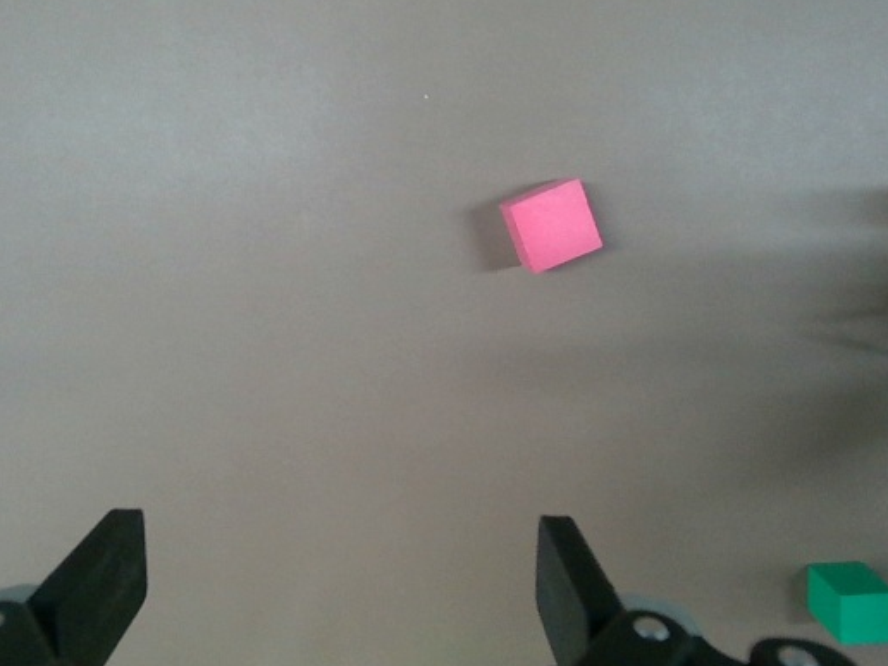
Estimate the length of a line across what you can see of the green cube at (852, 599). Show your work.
Real size ≈ 7.0 cm
Edge pixels: (852, 563), (852, 642)
Size in pixels = 642 - 563 = 79 px
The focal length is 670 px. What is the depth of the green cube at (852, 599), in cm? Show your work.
Distance from the camera = focal length · real size / size in pixels = 670 · 7.0 / 79 = 59.4 cm
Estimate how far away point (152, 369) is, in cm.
63.2
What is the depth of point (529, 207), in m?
0.534
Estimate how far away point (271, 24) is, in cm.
57.3
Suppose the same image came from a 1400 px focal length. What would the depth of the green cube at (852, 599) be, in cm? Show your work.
Distance from the camera = focal length · real size / size in pixels = 1400 · 7.0 / 79 = 124.1 cm
